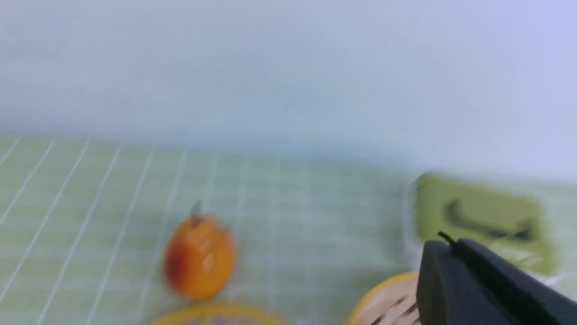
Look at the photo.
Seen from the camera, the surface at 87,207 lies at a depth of 20.0 inches.
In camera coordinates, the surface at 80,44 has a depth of 19.6 inches.
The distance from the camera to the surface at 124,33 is 19.3 inches.
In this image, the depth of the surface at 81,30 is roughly 19.1 inches.
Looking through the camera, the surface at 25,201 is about 19.6 inches away.
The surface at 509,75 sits 21.8 inches from the camera.
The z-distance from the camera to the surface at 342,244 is 21.2 inches.
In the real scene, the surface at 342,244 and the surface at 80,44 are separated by 16.3 inches, point to point.
